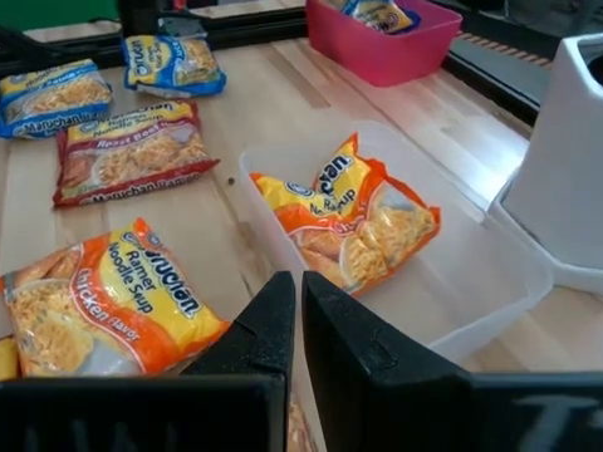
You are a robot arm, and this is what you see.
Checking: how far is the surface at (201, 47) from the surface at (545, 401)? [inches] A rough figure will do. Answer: About 22 inches apart.
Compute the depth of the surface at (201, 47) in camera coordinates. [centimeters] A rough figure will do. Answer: Looks like 52 centimeters.
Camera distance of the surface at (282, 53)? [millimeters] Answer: The surface at (282, 53) sits about 582 millimeters away.
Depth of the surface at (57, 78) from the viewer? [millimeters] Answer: 427 millimeters from the camera.
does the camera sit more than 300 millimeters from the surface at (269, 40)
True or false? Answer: true
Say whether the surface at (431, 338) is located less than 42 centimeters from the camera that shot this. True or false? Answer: true
